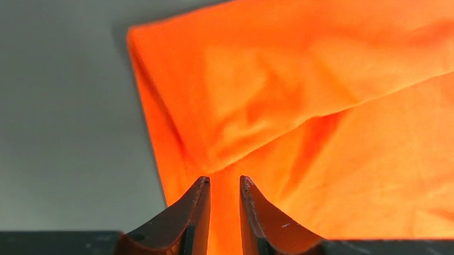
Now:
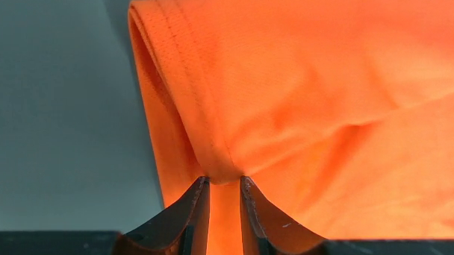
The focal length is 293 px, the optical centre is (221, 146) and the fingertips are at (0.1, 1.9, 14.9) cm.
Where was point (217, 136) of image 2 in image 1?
[202, 131]
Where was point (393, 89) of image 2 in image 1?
[349, 86]
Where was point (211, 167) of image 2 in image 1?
[200, 158]
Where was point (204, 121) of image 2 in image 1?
[191, 118]
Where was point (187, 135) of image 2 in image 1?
[178, 131]
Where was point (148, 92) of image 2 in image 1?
[145, 95]
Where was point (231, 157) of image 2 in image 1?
[215, 148]
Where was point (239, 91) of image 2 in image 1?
[215, 91]
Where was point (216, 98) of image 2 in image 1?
[197, 98]
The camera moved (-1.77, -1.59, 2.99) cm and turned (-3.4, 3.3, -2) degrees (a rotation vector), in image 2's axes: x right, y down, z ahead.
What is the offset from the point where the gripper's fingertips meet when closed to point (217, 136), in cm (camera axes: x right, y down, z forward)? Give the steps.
Same point in image 1: (202, 131)
Lens distortion: small
With the camera's turn undone = (202, 131) rotated by (3.4, -3.3, 2) degrees = (186, 112)
Shift in x = 186 - 217 = -31 px
Pixels from centre = 186 - 221 = -35 px
Depth = (focal length * move right - pixels from centre * move ahead) / shift = (293 * (-1.77) - (-35) * 2.99) / (-31) = (-518.61 - (-104.65)) / (-31) = -413.96 / (-31) = 13.4 cm
Right of the camera = (x - centre x) * depth / focal length = (217 - 221) * 13.4 / 293 = -0.2 cm
Down from the camera = (y - centre y) * depth / focal length = (136 - 146) * 13.4 / 293 = -0.5 cm
Offset = (right, down, depth) - fingertips = (-0.2, -0.5, 13.4) - (0.1, 1.9, 14.9) = (-0.3, -2.4, -1.5) cm
Between the fingers? no
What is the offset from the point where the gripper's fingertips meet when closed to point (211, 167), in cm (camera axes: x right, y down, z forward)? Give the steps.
Same point in image 1: (200, 158)
Lens distortion: small
With the camera's turn undone = (200, 158) rotated by (3.4, -3.3, 2) degrees = (183, 140)
Shift in x = 183 - 211 = -28 px
Pixels from centre = 183 - 221 = -38 px
Depth = (focal length * move right - pixels from centre * move ahead) / shift = (293 * (-1.77) - (-38) * 2.99) / (-28) = (-518.61 - (-113.62)) / (-28) = -404.99 / (-28) = 14.5 cm
Right of the camera = (x - centre x) * depth / focal length = (211 - 221) * 14.5 / 293 = -0.5 cm
Down from the camera = (y - centre y) * depth / focal length = (167 - 146) * 14.5 / 293 = 1.0 cm
Offset = (right, down, depth) - fingertips = (-0.5, 1.0, 14.5) - (0.1, 1.9, 14.9) = (-0.6, -0.9, -0.4) cm
Between the fingers? yes
